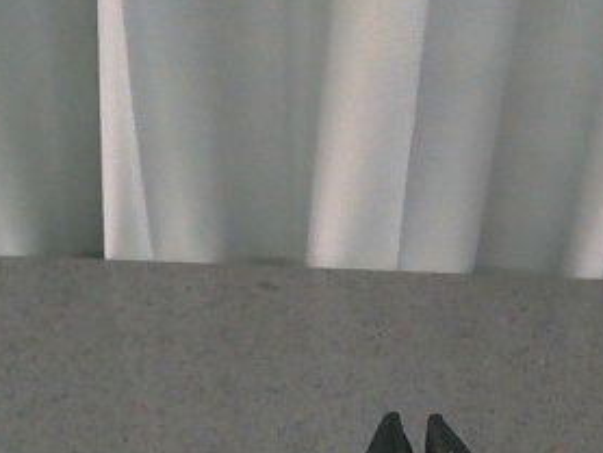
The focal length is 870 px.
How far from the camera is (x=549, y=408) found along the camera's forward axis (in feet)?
1.643

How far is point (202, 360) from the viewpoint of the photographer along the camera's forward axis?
534 millimetres

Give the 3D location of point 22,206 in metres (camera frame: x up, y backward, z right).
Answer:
(0.013, -0.621, -0.198)

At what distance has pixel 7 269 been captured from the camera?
618 millimetres

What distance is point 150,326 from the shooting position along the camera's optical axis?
0.565m

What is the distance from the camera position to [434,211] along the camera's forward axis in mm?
604

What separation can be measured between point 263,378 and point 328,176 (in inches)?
6.02

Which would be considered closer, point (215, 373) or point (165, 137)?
point (215, 373)

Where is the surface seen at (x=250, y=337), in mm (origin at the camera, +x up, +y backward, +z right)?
(-71, -555, -32)

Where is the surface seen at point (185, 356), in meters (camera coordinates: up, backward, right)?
(-0.081, -0.538, -0.072)

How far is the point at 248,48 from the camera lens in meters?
0.569

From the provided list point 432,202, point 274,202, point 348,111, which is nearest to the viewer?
point 348,111

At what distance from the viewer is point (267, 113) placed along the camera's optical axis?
60.0cm

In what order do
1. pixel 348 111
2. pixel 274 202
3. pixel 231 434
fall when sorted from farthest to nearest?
pixel 274 202 → pixel 348 111 → pixel 231 434

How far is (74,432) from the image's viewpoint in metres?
0.475

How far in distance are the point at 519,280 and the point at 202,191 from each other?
0.771 ft

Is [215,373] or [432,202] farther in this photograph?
[432,202]

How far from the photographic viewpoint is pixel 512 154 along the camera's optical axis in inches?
23.43

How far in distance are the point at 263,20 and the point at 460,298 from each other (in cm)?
23.0

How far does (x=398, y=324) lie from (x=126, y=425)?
0.192m

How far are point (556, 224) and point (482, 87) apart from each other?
0.136 m

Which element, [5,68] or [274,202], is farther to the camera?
[274,202]

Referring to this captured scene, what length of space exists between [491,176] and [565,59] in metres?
0.092
